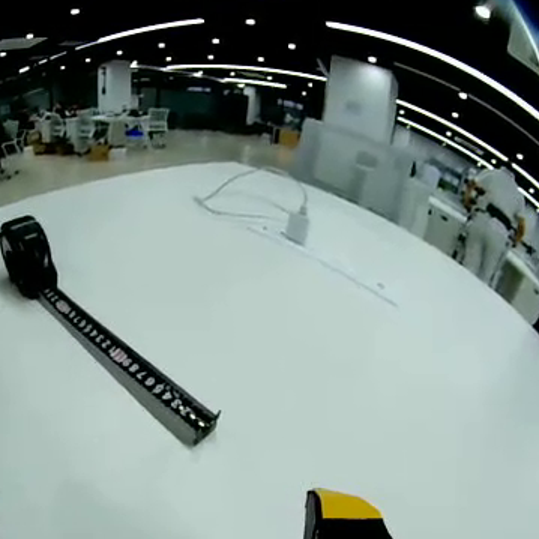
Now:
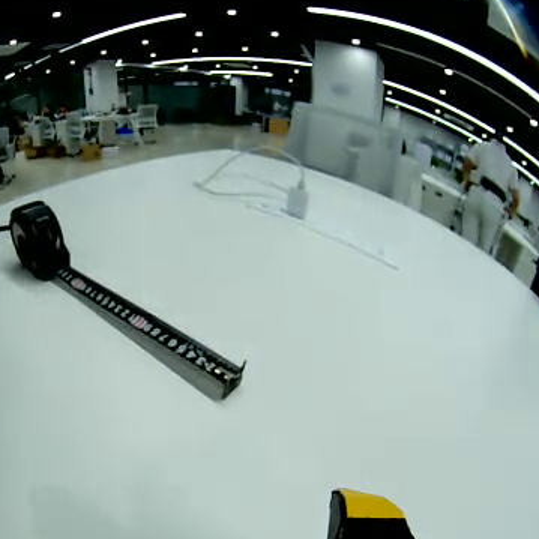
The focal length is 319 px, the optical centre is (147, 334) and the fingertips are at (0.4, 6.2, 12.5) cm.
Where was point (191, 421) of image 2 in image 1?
[162, 464]
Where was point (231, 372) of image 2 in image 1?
[205, 419]
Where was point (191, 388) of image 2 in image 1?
[164, 430]
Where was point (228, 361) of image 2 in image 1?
[204, 406]
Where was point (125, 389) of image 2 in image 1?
[98, 426]
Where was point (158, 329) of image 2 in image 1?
[137, 365]
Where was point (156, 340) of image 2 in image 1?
[134, 376]
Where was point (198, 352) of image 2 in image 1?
[175, 394]
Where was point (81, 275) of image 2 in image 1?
[67, 298]
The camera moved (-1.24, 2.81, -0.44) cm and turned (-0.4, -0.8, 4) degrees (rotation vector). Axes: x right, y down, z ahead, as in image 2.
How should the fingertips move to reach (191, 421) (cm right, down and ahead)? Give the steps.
In image 1: (162, 464)
Lens distortion: too large to triangulate
Depth by eye ≈ 21.5 cm
Right of the camera = (x - centre x) · depth / focal length = (191 - 147) · 21.5 / 319 = 3.0 cm
Down from the camera = (y - centre y) · depth / focal length = (421 - 334) · 21.5 / 319 = 5.9 cm
Offset = (right, down, depth) - fingertips = (3.0, 5.9, 21.5) - (0.4, 6.2, 12.5) = (2.6, -0.3, 9.0) cm
Between the fingers? no
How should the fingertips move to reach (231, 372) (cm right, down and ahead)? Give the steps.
In image 1: (205, 419)
Lens distortion: small
With the camera's turn undone = (205, 419) rotated by (0.4, 0.8, -4) degrees = (215, 412)
Disparity in y = 412 - 372 = 40 px
Pixels from centre = 412 - 334 = 78 px
Depth = (focal length · move down - pixels from centre · move ahead) / disparity = (319 · 2.81 - 78 · (-0.44)) / 40 = (896.39 - (-34.32)) / 40 = 930.71 / 40 = 23.3 cm
Right of the camera ≈ 6.3 cm
Down from the camera ≈ 2.8 cm
Offset = (right, down, depth) - fingertips = (6.3, 2.8, 23.3) - (0.4, 6.2, 12.5) = (5.9, -3.4, 10.8) cm
Between the fingers? no
